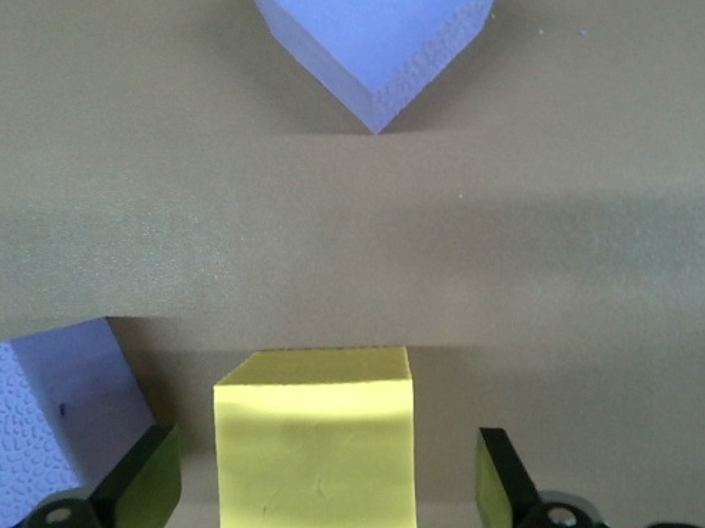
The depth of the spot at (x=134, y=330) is 23.2 centimeters.
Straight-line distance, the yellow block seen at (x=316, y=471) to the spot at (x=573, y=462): 11.7 centimeters.
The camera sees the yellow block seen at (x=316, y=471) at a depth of 16.6 centimeters.
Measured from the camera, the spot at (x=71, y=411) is 18.6 centimeters away.
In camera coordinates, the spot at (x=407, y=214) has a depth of 22.4 centimeters.
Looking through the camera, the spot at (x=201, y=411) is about 23.1 centimeters away.
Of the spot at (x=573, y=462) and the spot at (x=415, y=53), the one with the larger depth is the spot at (x=573, y=462).
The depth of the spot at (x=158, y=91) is 22.9 centimeters.
